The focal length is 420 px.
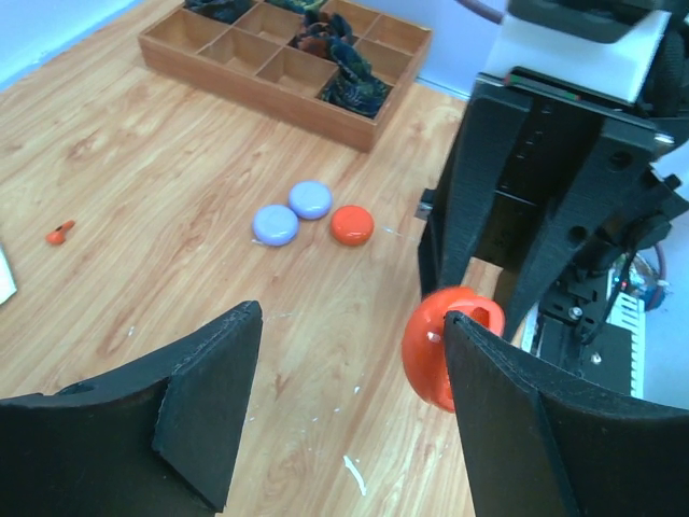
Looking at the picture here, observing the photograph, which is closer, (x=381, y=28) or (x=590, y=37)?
(x=590, y=37)

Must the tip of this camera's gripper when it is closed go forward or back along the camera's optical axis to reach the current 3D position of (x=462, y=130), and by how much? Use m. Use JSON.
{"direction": "forward", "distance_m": 0.021}

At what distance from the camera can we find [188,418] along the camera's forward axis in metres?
0.087

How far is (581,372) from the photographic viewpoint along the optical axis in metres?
0.422

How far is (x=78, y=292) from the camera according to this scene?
0.406m

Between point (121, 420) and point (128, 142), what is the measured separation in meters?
0.543

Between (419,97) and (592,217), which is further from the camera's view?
(419,97)

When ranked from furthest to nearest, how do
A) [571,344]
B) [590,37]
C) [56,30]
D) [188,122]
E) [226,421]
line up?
1. [56,30]
2. [188,122]
3. [571,344]
4. [590,37]
5. [226,421]

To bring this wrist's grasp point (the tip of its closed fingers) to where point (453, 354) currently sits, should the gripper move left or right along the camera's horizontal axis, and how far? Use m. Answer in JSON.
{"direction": "right", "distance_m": 0.033}

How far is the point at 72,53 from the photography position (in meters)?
0.593

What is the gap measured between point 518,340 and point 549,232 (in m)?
0.298

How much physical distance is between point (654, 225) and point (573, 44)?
0.997 ft

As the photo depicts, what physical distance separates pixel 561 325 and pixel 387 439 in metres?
0.230

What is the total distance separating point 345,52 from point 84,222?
36.4 centimetres

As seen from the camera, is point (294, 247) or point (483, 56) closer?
point (294, 247)

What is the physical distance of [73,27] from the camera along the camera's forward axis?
0.625m

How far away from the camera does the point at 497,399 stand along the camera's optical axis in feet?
0.299

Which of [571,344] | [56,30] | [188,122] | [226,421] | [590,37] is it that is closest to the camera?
[226,421]

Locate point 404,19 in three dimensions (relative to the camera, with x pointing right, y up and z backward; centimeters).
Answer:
(8.4, 38.4, -66.0)

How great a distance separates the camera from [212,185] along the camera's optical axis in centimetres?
49.7

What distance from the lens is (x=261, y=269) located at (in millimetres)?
446

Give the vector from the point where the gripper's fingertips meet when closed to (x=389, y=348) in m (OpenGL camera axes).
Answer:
(0.038, -0.067, -0.267)

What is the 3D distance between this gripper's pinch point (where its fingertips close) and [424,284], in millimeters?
84

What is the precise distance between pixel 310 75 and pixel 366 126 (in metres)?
0.145

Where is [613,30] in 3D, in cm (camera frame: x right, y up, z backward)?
(9.3, 8.2, -14.8)

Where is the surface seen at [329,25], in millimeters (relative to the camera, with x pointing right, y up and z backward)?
(-31, 342, -603)

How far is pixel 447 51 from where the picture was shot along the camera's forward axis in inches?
27.26
